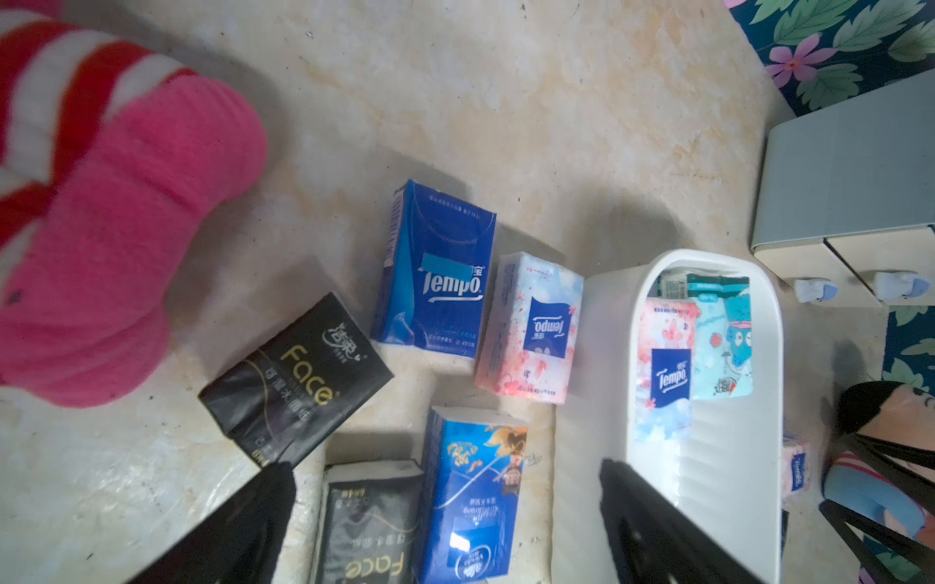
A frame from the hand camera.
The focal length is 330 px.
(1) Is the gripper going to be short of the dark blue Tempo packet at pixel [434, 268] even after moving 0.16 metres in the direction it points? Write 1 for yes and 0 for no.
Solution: 0
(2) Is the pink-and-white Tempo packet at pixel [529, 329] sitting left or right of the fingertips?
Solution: right
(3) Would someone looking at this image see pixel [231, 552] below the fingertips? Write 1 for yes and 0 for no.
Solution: 1
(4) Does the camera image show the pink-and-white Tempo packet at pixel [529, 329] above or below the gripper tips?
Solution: above
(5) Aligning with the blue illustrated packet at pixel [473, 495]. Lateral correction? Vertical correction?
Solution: right by 0.010 metres, then down by 0.069 metres
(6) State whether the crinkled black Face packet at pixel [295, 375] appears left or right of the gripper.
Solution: left
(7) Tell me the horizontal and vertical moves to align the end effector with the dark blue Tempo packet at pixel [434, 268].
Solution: left by 0.009 metres, then up by 0.028 metres
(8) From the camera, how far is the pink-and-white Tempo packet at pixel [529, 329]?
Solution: 0.178 metres
